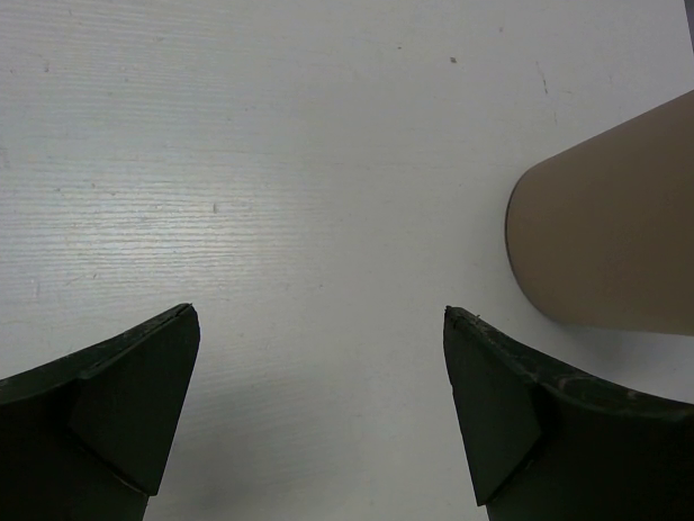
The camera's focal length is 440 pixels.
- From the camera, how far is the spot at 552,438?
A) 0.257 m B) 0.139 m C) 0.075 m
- C) 0.075 m
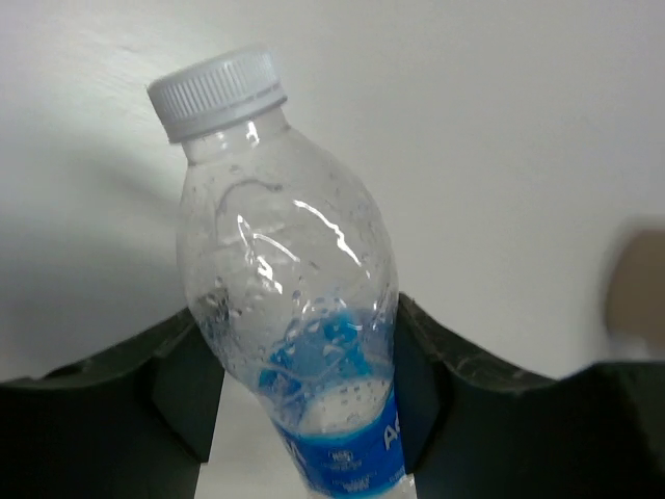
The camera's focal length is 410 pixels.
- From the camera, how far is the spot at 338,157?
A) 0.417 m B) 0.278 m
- B) 0.278 m
